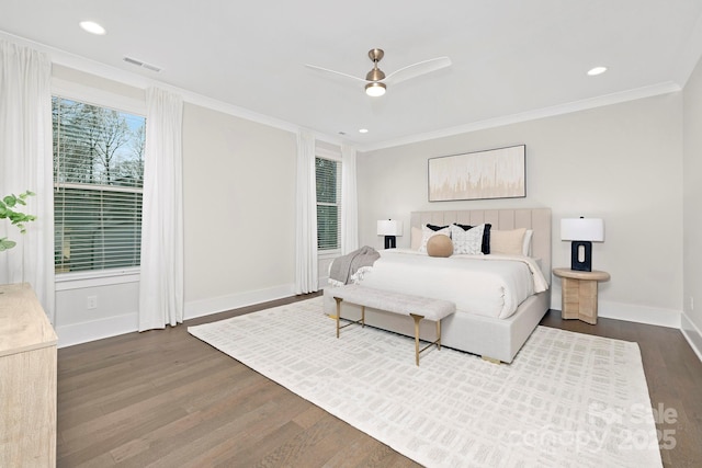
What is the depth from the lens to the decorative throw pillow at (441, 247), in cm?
380.1
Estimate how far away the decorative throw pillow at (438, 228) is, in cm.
485.9
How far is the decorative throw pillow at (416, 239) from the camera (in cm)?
504.7
